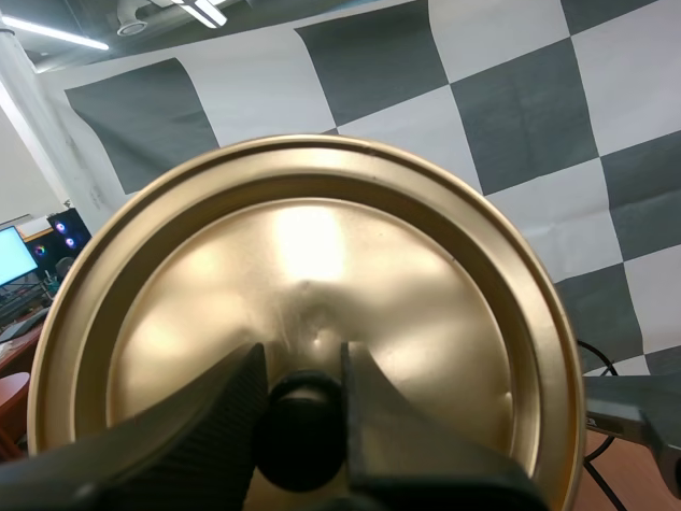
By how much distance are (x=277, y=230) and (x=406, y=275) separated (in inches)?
1.94

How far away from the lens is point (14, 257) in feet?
11.00

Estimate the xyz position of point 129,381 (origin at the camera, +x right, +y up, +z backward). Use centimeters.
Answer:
(-7.5, -4.5, -15.0)

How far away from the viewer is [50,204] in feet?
12.90

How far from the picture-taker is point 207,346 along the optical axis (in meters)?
0.15

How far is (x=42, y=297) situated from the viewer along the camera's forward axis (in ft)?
11.22

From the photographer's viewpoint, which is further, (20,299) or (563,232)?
(20,299)

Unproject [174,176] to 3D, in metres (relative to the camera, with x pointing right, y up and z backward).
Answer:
(-0.059, 0.028, -0.149)

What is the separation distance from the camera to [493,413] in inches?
5.66

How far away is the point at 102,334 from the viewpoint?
0.15 meters

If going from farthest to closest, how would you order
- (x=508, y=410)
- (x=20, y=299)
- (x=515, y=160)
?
(x=20, y=299) → (x=515, y=160) → (x=508, y=410)

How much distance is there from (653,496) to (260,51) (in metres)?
0.76

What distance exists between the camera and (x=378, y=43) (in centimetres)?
53.0

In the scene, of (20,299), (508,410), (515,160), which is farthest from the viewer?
(20,299)

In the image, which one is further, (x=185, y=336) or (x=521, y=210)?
(x=521, y=210)

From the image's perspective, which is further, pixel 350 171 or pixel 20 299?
pixel 20 299

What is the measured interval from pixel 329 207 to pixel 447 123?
0.46 meters

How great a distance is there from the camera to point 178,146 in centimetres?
57.7

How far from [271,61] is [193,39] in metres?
0.10

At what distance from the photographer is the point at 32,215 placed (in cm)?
396.5

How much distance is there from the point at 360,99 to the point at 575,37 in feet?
0.92

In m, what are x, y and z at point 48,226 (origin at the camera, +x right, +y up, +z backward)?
(-2.657, 0.266, -3.828)

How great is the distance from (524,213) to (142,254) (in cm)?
54.6
